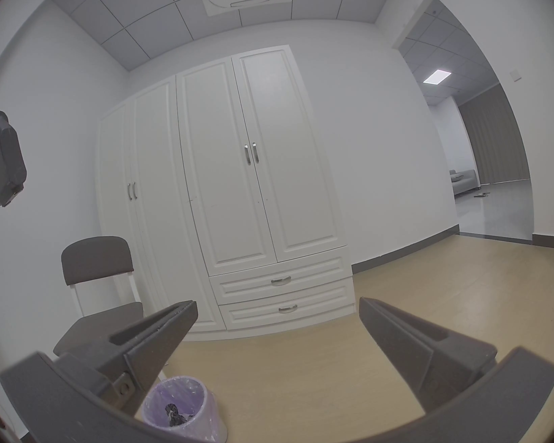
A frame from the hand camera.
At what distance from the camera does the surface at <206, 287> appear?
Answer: The camera is 0.944 m from the surface at <206, 287>.
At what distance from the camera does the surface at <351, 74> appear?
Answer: The camera is 1.361 m from the surface at <351, 74>.
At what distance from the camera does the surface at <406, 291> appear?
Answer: The camera is 0.984 m from the surface at <406, 291>.
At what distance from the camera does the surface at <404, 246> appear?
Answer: The camera is 1.493 m from the surface at <404, 246>.
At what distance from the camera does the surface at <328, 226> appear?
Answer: The camera is 0.926 m from the surface at <328, 226>.
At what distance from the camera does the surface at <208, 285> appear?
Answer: The camera is 0.943 m from the surface at <208, 285>.
